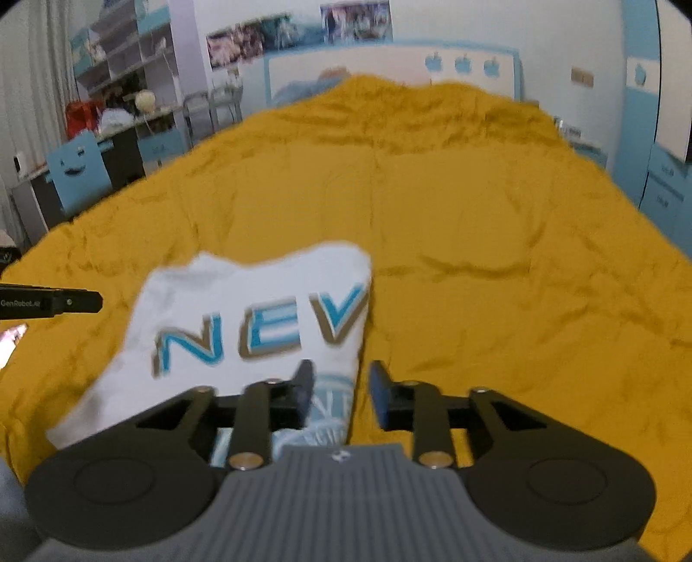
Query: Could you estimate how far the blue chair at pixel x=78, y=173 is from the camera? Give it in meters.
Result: About 1.40 m
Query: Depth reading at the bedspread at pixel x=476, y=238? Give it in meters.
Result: About 0.43 m
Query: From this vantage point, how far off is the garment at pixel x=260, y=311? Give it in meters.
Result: About 0.30 m
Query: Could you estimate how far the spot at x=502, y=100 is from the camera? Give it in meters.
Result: About 1.16 m
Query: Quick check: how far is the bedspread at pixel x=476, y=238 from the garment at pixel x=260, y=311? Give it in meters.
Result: About 0.31 m
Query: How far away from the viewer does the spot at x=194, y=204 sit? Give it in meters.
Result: About 0.66 m
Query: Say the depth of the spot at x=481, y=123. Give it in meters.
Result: About 1.08 m
